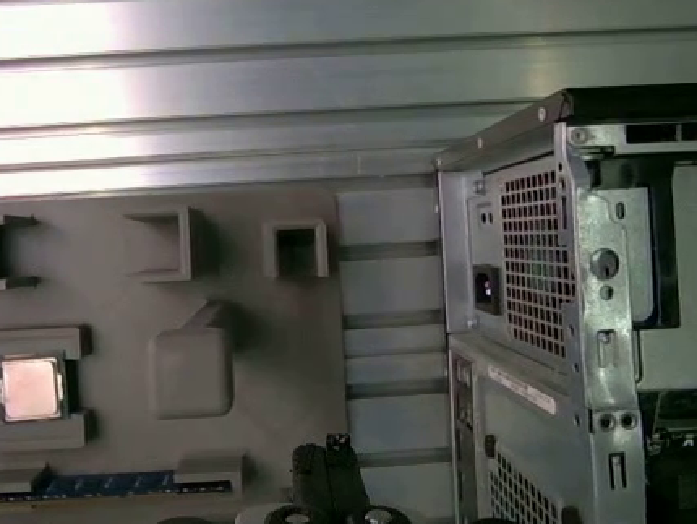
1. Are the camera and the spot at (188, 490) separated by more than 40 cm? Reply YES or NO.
NO
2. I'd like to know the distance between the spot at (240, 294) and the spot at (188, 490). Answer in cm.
~10.7 cm
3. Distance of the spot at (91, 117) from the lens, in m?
~0.353 m
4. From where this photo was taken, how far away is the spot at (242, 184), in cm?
~36.5 cm
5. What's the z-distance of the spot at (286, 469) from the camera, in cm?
~36.5 cm
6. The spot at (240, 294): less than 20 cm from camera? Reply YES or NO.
NO
